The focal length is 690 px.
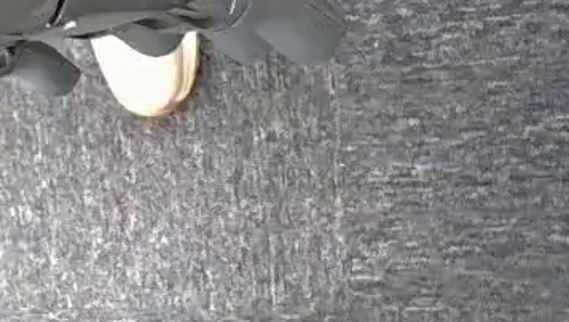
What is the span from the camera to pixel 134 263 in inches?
27.58

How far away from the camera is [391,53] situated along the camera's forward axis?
642 millimetres

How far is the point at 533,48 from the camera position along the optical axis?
2.043ft

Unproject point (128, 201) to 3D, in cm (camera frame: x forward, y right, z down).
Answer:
(69.6, -16.3, 4.2)

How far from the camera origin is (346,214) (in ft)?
2.159

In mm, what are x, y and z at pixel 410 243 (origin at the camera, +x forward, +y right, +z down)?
(650, 112, 76)

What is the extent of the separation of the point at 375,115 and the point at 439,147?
62 millimetres

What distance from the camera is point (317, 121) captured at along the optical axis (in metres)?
0.657

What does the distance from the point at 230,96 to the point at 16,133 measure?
0.243m

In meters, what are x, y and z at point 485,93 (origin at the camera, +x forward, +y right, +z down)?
(0.632, 0.168, -0.056)

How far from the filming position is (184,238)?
0.689 m

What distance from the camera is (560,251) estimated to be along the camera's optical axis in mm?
629

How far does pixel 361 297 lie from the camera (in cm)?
66.1

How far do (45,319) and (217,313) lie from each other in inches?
8.01

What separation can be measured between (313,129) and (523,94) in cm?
17.8

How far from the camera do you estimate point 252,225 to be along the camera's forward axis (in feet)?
2.212

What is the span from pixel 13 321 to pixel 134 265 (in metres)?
0.171

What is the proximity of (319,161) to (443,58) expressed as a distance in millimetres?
139
